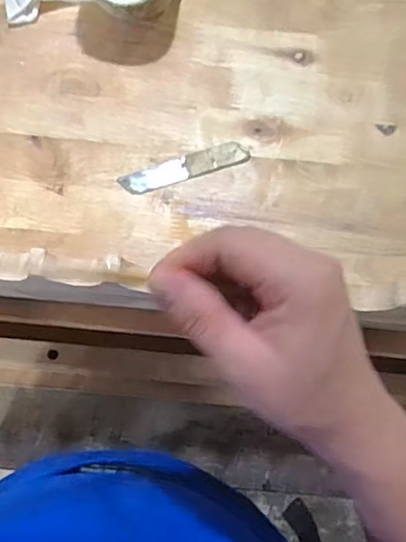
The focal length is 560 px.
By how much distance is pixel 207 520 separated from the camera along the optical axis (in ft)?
1.146

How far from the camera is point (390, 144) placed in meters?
0.459

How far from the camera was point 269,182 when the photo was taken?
0.448m

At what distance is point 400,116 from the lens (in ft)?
1.532

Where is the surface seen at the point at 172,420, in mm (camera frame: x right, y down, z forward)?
(-32, 156, 572)

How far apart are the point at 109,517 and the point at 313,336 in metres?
0.178

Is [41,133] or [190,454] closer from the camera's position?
[41,133]

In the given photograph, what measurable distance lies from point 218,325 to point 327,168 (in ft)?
0.849

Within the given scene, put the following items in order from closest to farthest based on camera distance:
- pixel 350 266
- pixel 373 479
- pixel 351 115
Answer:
pixel 373 479 < pixel 350 266 < pixel 351 115

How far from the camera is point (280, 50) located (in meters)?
0.483

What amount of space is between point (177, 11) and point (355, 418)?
0.390 metres

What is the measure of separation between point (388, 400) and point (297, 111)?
11.14 inches

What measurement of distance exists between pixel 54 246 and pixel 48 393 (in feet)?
0.700

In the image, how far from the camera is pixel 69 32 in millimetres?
483

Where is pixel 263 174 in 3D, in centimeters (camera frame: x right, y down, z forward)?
(4.8, -7.5, 45.0)

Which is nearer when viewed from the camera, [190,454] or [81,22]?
[81,22]

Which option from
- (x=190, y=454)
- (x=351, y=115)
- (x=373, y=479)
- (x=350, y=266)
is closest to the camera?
(x=373, y=479)

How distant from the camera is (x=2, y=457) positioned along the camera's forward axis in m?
0.564

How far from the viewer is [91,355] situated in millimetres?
515

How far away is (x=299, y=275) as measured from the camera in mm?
226

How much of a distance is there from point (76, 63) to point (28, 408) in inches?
13.24

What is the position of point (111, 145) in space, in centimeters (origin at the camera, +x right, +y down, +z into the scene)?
(-7.3, -9.9, 45.4)
